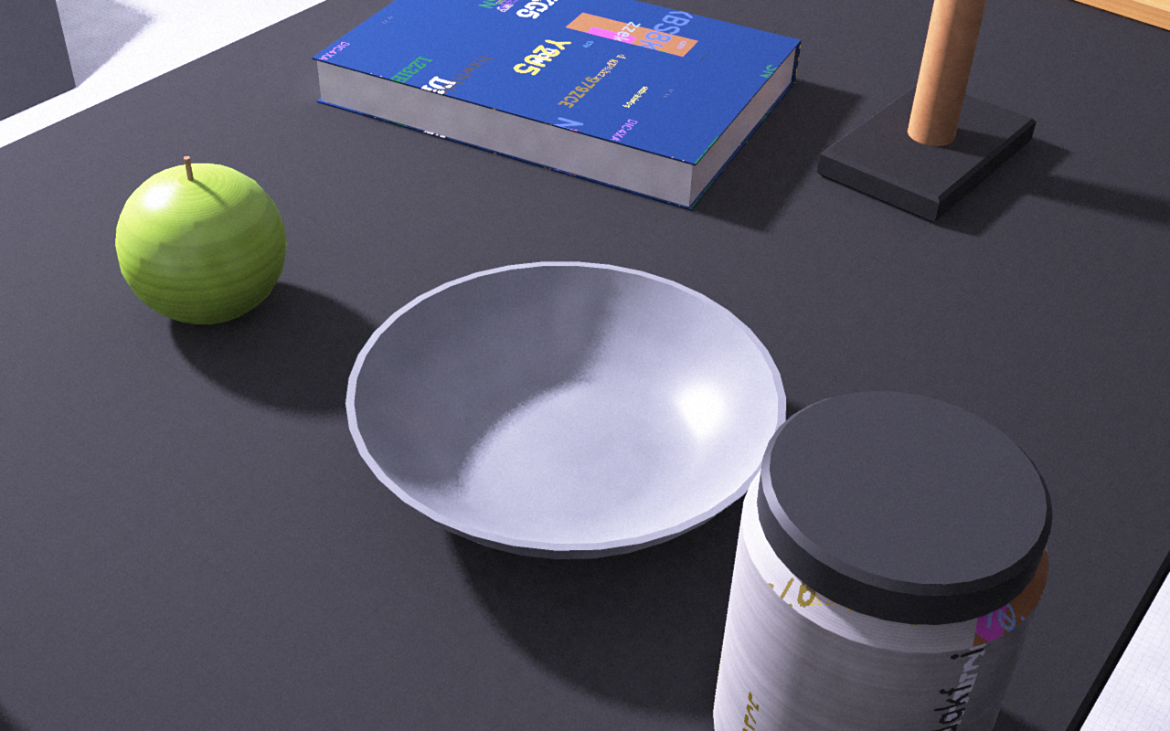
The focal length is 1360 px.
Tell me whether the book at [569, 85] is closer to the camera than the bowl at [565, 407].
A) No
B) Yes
A
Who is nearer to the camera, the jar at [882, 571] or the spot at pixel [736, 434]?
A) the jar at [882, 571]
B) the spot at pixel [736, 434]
A
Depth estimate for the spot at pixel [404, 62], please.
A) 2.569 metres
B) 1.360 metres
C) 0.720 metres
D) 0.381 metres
C
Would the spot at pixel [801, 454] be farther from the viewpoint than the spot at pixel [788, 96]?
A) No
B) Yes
A
